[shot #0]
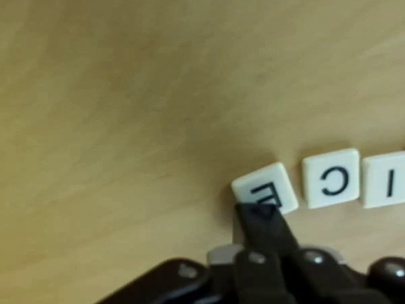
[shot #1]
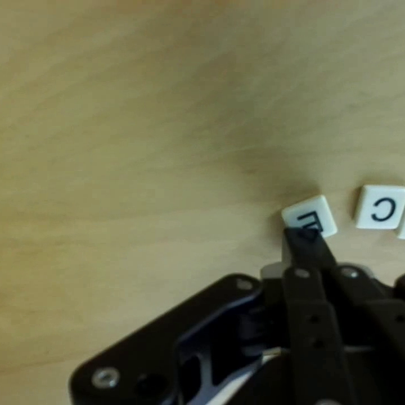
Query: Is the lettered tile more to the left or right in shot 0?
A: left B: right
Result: B: right
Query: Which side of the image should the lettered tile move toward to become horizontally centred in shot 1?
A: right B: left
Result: B: left
